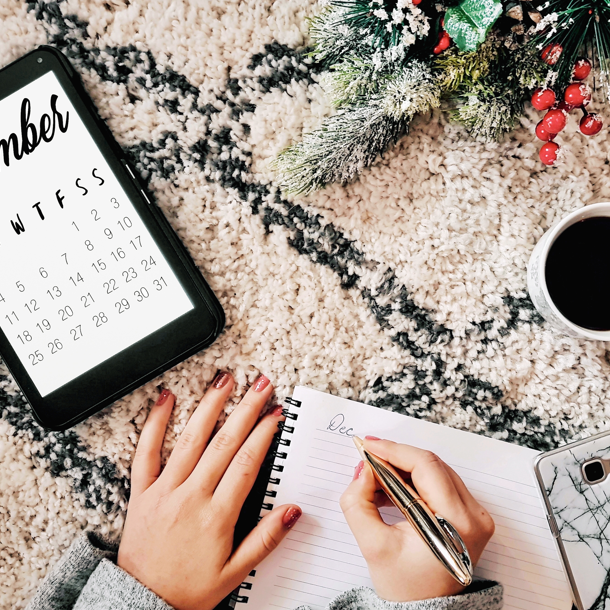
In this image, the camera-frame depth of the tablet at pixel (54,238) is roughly 44 centimeters.
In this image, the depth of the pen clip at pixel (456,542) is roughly 40 centimeters.
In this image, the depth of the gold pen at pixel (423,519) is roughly 41 centimeters.
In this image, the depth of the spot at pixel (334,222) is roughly 46 centimeters.
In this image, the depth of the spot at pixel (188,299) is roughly 44 centimeters.
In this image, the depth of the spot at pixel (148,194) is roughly 46 centimeters.
